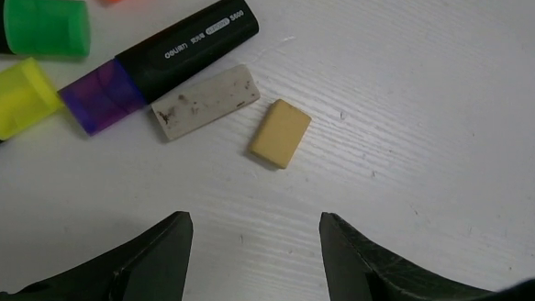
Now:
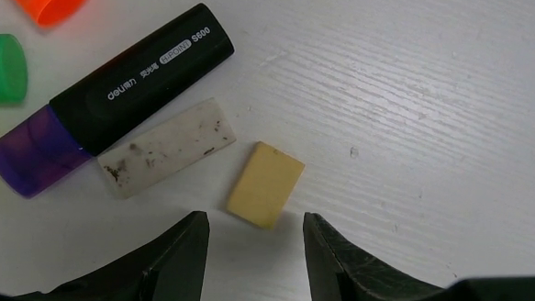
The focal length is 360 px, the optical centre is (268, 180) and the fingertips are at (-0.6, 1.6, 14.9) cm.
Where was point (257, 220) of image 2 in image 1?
[276, 159]
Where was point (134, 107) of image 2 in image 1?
[184, 66]
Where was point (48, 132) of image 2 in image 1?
[113, 80]
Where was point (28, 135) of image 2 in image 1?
[97, 81]
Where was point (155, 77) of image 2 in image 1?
[202, 44]
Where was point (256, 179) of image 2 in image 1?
[277, 127]
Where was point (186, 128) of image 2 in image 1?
[224, 84]
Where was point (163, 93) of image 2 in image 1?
[207, 57]
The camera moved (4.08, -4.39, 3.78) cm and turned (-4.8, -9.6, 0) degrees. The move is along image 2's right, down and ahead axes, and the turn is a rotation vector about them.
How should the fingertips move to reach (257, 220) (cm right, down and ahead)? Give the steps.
Match in image 1: (276, 159)
Lens distortion: small
Corrected for the turn = (276, 159) rotated by (4.8, 9.6, 0) degrees = (338, 128)
Shift in y = 128 − 220 = -92 px
Pixels from centre = 128 − 180 = -52 px
Depth = (focal length × move down − pixels from centre × move ahead) / shift = (360 × (-4.39) − (-52) × 3.78) / (-92) = (-1580.4 − (-196.56)) / (-92) = -1383.84 / (-92) = 15.0 cm
Right of the camera = (x − centre x) × depth / focal length = (257 − 268) × 15.0 / 360 = -0.5 cm
Down from the camera = (y − centre y) × depth / focal length = (220 − 180) × 15.0 / 360 = 1.7 cm
From the fingertips = (right, down, depth) − fingertips = (-0.5, 1.7, 15.0) − (-0.6, 1.6, 14.9) = (0.1, 0.1, 0.1) cm
If I closed now, would that point be between the fingertips? yes
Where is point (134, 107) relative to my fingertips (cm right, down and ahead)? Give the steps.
Match in image 1: (184, 66)
Lens distortion: small
Corrected for the turn = (184, 66) rotated by (4.8, 9.6, 0) degrees = (244, 35)
Shift in x = 244 − 134 = 110 px
Pixels from centre = 244 − 268 = -24 px
Depth = (focal length × move right − pixels from centre × move ahead) / shift = (360 × 4.08 − (-24) × 3.78) / 110 = (1468.8 − (-90.72)) / 110 = 1559.52 / 110 = 14.2 cm
Right of the camera = (x − centre x) × depth / focal length = (134 − 268) × 14.2 / 360 = -5.3 cm
Down from the camera = (y − centre y) × depth / focal length = (107 − 180) × 14.2 / 360 = -2.9 cm
From the fingertips = (right, down, depth) − fingertips = (-5.3, -2.9, 14.2) − (-0.6, 1.6, 14.9) = (-4.7, -4.5, -0.7) cm
If I closed now, would that point be between the fingertips? no
